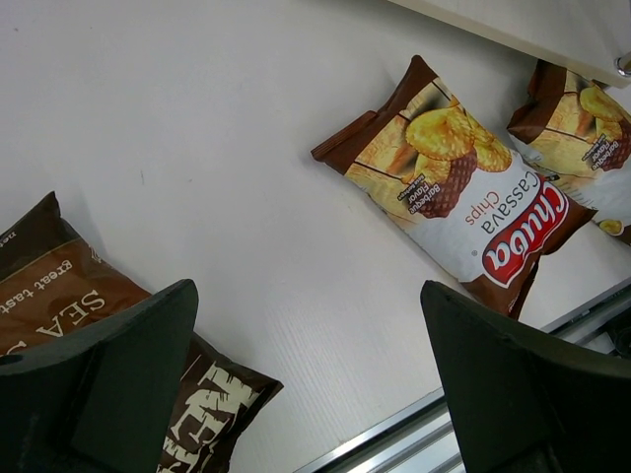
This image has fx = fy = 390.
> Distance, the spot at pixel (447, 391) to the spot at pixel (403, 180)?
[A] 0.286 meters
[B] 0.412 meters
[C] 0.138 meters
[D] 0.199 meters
A
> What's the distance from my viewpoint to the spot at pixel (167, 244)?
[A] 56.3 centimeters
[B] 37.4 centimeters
B
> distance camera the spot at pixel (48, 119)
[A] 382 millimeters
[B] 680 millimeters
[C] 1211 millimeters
A
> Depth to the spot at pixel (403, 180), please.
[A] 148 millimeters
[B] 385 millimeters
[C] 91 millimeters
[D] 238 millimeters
B
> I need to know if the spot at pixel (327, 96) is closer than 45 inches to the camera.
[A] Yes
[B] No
A
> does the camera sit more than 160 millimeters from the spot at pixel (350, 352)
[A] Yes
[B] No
A
